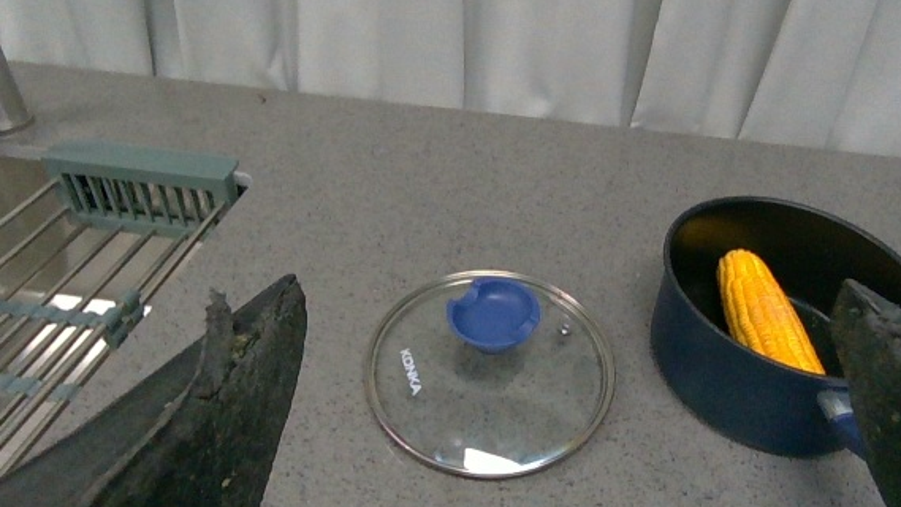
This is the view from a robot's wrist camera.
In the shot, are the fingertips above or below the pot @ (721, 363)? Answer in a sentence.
In the shot, the fingertips are above the pot @ (721, 363).
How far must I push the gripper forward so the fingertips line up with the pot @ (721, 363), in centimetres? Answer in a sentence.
Looking down the gripper's axis, the fingertips are behind the pot @ (721, 363) by 19.1 cm.
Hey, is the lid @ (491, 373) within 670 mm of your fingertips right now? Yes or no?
Yes
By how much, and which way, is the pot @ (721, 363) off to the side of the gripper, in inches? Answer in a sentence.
The sideways correction needed to align the end effector with the pot @ (721, 363) is 4.7 in right.
